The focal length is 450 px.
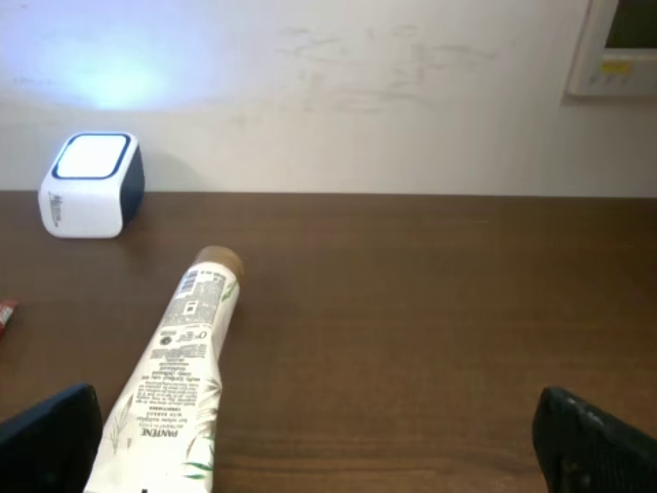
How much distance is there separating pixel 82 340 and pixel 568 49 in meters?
0.625

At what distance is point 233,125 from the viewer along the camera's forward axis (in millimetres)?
584

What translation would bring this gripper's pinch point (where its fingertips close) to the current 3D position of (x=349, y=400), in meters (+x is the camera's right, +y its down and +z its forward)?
(0.018, 0.073, 0.215)

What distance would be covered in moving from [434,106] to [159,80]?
0.354 metres

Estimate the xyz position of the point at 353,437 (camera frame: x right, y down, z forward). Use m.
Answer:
(0.016, 0.122, 0.284)

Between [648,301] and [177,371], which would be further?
[648,301]

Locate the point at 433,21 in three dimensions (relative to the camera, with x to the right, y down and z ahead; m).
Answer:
(0.125, -0.270, 0.533)

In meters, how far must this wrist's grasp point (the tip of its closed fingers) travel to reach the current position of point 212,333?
0.225

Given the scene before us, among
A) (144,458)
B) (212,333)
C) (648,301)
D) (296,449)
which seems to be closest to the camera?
(144,458)

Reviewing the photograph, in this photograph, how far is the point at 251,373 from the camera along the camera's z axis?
329mm

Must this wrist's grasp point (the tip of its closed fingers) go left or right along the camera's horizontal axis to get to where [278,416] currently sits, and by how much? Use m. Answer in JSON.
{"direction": "left", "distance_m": 0.030}

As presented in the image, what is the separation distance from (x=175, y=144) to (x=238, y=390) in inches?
15.57

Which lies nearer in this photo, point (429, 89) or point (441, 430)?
point (441, 430)

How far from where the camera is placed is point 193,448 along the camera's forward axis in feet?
0.791

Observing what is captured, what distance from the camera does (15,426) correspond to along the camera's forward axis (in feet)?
0.229

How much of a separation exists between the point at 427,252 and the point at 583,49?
0.325 meters

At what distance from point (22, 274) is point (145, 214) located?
0.532ft

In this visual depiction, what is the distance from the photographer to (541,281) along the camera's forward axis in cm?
45.4

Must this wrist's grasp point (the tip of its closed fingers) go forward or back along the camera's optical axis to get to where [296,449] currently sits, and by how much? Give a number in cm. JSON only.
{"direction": "forward", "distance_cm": 17.9}

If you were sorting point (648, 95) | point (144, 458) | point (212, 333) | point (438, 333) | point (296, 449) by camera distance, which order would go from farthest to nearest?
point (648, 95) > point (438, 333) > point (212, 333) > point (296, 449) > point (144, 458)

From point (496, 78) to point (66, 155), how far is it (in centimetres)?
53.5

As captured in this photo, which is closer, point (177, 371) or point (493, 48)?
point (177, 371)

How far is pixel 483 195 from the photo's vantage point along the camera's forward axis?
0.651m

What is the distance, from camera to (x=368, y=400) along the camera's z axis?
31.0 centimetres

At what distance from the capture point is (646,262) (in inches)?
19.56

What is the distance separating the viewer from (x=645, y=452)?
0.219 ft

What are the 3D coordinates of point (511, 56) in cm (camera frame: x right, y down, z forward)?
(22.7, -23.6, 55.6)
